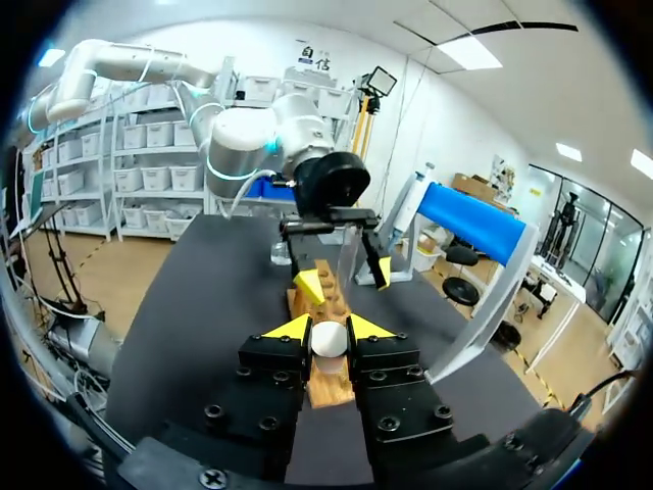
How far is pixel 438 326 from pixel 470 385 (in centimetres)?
16.1

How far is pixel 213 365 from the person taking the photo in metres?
0.23

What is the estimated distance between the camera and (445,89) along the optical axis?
231.6cm

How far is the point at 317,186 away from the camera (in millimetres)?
234

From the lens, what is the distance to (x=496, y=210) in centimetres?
25.0

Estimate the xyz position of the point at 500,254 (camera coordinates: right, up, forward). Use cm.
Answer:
(23.4, -2.2, 22.9)

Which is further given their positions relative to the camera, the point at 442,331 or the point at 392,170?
the point at 392,170

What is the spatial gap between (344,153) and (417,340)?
347 millimetres

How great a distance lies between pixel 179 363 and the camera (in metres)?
0.21

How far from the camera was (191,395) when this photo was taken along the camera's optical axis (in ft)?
0.58

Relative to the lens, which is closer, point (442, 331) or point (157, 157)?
point (442, 331)

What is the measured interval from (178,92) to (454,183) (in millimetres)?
3513

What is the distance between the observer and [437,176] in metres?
2.91

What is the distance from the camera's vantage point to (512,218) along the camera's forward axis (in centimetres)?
22.3

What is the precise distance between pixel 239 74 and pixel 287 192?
143.2 centimetres

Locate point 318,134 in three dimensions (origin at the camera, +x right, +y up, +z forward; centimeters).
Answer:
(-1.9, 15.8, 29.8)

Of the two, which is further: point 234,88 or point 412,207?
point 234,88

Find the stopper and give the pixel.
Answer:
(329, 340)
